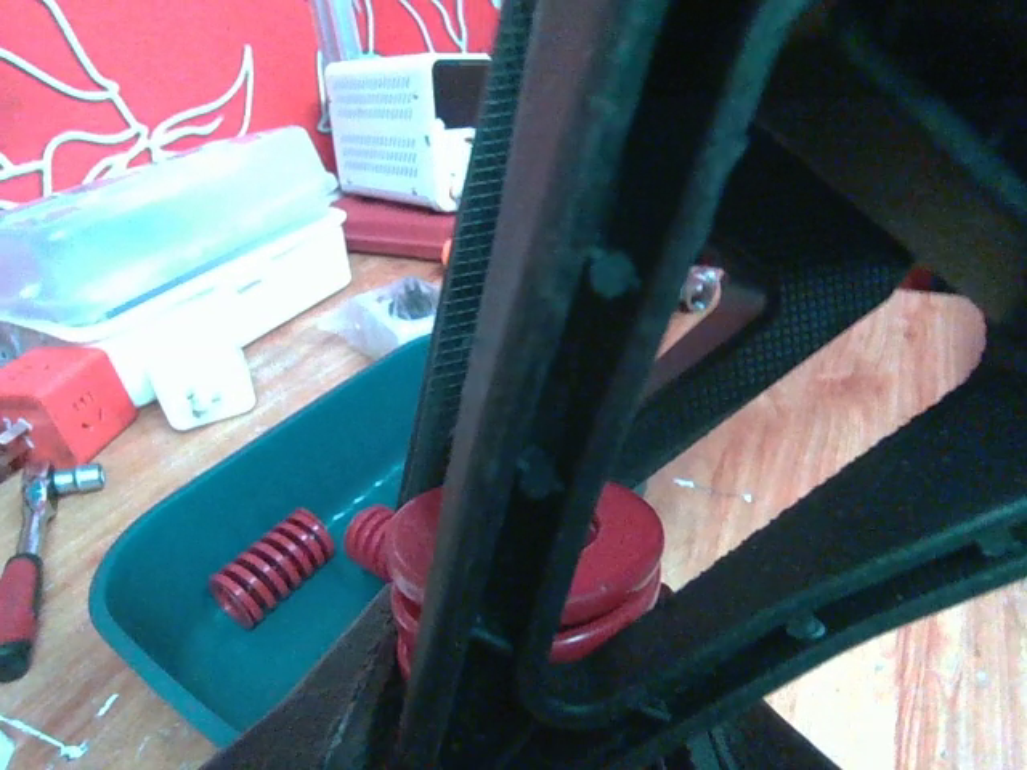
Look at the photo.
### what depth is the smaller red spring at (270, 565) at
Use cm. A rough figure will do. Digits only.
29

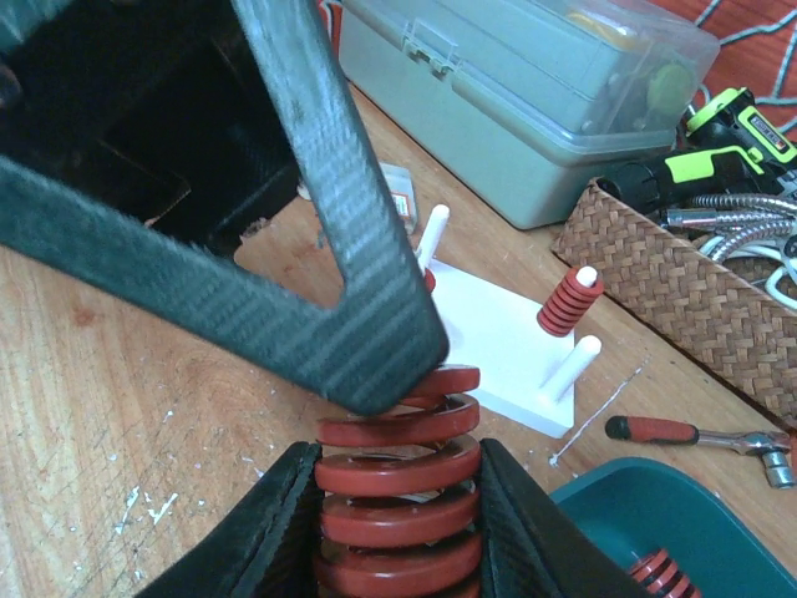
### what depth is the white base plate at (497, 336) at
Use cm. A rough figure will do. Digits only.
37

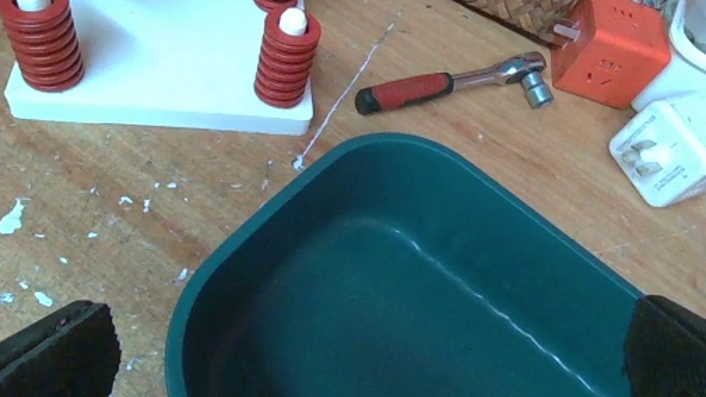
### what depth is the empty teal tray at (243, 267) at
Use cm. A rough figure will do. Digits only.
22

